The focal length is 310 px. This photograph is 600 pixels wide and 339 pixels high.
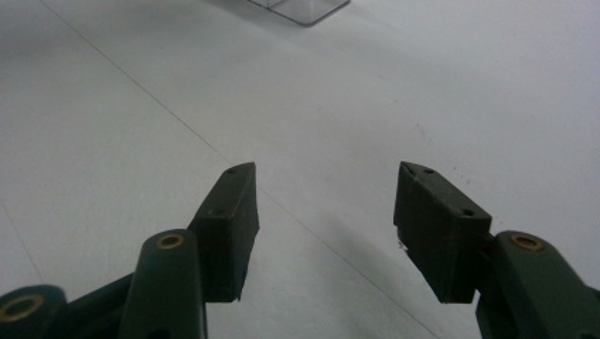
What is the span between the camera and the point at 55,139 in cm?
17.5

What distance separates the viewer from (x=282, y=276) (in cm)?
12.6

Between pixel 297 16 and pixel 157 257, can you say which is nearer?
pixel 157 257

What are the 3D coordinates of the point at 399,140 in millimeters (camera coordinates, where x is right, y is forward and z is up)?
(55, 167, 15)

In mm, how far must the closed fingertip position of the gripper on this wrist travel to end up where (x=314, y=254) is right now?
35

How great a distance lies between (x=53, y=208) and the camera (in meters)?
0.148

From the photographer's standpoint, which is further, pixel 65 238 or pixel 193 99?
pixel 193 99

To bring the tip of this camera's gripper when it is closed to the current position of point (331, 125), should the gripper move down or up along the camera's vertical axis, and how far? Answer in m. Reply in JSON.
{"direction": "up", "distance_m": 0.032}

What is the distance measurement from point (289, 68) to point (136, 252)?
0.142 m

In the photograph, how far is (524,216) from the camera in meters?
0.139

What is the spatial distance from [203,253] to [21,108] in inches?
8.03

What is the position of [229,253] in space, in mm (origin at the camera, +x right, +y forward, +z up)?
(-16, 70, -19)

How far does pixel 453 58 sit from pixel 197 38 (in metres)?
0.184

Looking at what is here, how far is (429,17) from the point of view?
0.780 feet

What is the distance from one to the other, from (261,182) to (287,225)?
2.7 cm

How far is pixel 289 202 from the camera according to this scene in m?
0.146

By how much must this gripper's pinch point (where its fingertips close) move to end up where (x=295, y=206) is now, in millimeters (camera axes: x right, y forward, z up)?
(-11, 32, -11)

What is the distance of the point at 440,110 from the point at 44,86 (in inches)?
10.04

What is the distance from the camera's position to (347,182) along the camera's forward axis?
5.99 inches

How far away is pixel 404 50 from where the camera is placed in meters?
0.215

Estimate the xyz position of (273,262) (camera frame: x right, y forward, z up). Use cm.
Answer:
(-1.1, 13.0, -3.9)

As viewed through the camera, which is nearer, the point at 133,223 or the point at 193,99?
the point at 133,223

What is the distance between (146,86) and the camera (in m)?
0.200

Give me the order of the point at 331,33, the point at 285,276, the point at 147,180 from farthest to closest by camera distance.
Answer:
the point at 331,33 > the point at 147,180 > the point at 285,276

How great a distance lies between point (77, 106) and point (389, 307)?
210 millimetres

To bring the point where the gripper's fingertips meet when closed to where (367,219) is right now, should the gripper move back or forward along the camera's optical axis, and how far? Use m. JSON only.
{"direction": "forward", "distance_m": 0.028}

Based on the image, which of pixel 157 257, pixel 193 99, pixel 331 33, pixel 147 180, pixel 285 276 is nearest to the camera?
pixel 157 257
